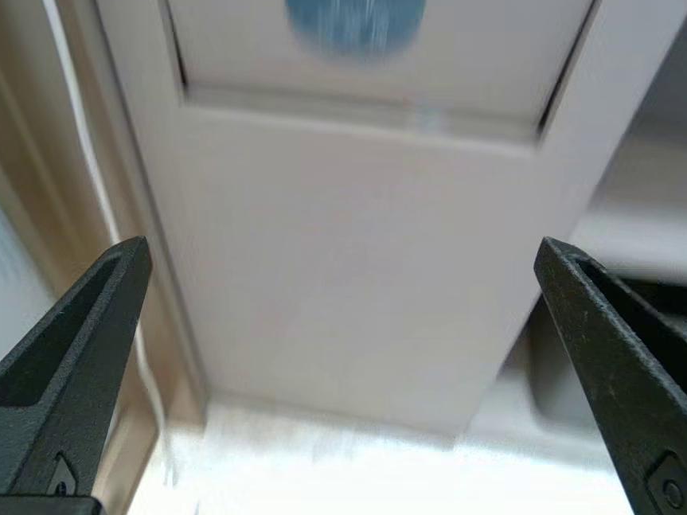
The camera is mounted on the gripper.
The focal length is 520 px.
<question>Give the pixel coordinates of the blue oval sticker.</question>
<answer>x=355, y=17</answer>
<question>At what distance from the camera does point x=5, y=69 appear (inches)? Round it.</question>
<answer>15 in</answer>
